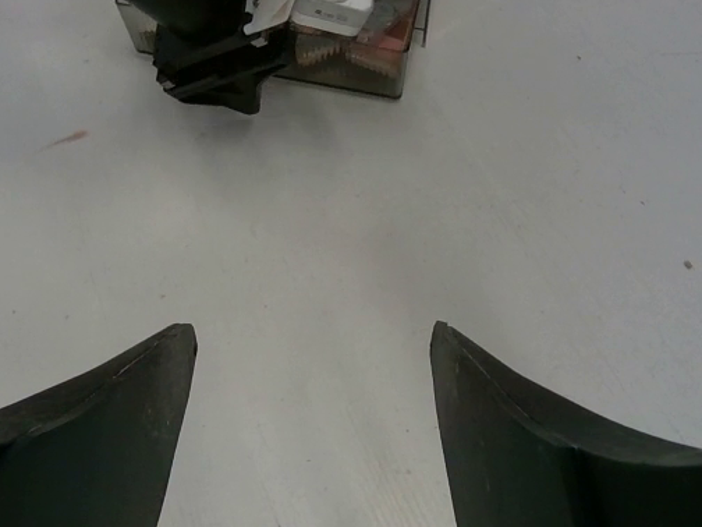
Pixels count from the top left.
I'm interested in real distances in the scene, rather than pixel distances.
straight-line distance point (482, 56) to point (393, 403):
318 mm
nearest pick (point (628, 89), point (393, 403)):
point (393, 403)
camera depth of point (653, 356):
356 mm
